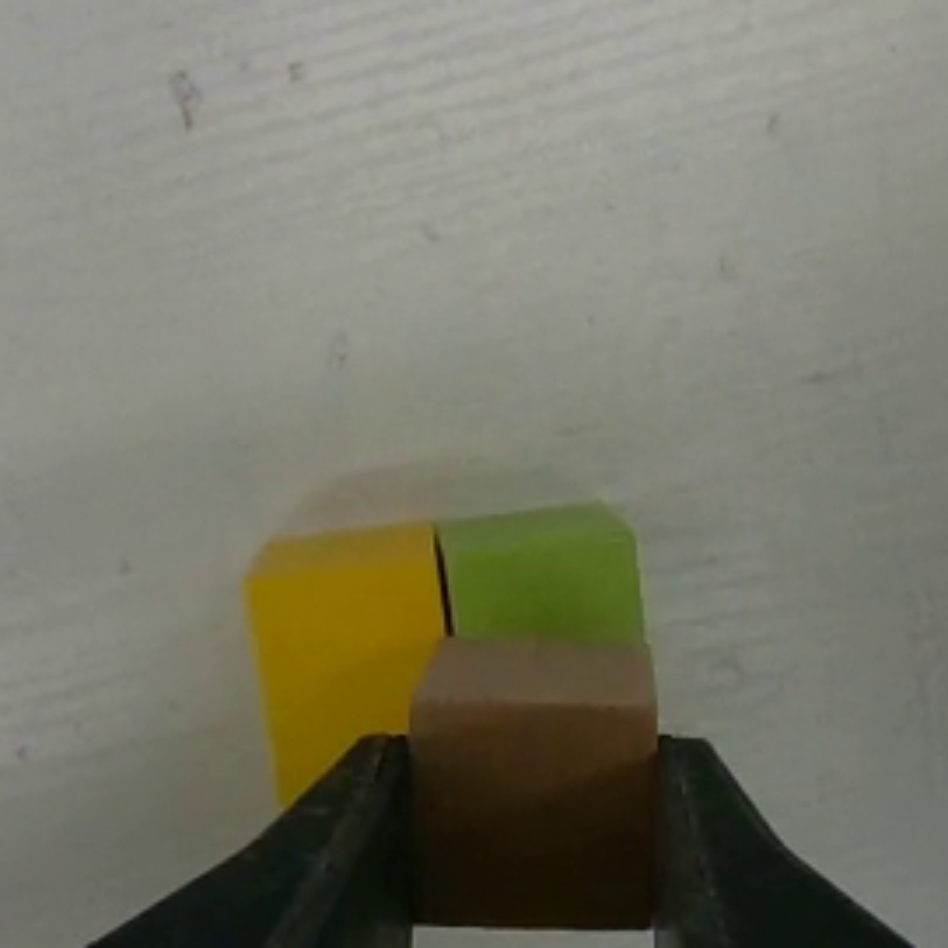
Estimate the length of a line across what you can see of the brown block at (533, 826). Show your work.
Real size ~ 3.2 cm
Opposite edges: (533, 641), (533, 928)
Size in the image = 928 - 641 = 287 px
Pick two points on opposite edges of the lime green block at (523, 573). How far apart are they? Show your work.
Real size ~ 2.4 cm
Opposite edges: (446, 573), (638, 573)
Size in the image = 638 - 446 = 192 px
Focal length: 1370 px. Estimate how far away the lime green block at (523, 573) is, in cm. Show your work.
Depth = focal length * real size / size in the image = 1370 * 2.4 / 192 = 17.1 cm
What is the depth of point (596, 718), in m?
0.137
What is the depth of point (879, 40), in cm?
18.7
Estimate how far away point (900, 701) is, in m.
0.209
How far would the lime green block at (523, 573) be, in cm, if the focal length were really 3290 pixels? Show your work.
Depth = focal length * real size / size in the image = 3290 * 2.4 / 192 = 41.1 cm
